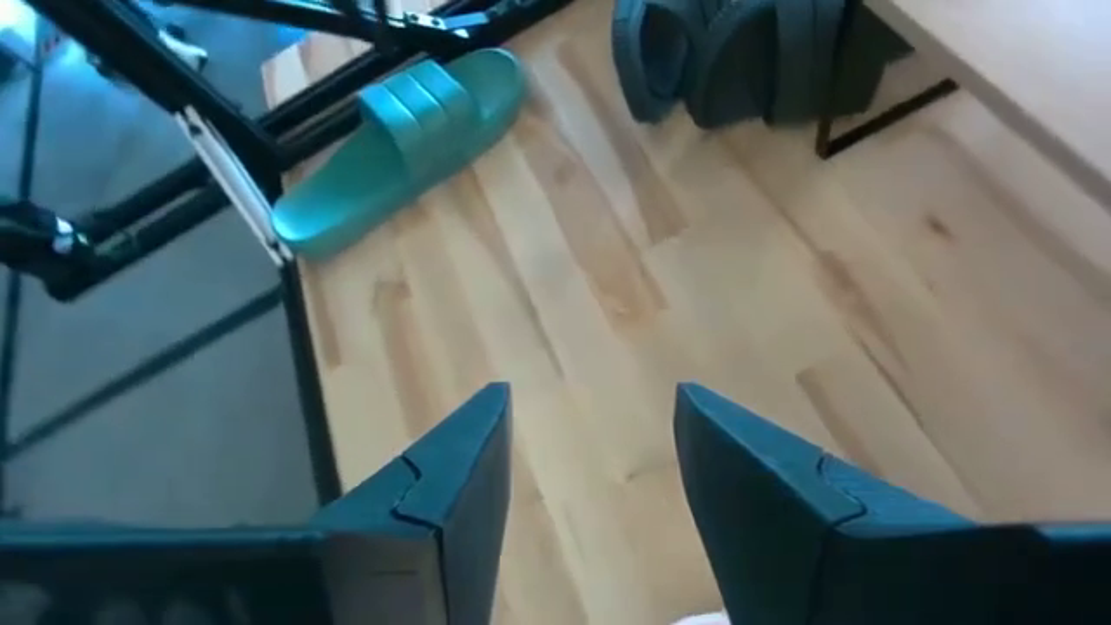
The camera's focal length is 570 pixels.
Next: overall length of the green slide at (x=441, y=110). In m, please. 0.258 meters.
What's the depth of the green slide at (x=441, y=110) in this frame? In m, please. 0.462 meters.
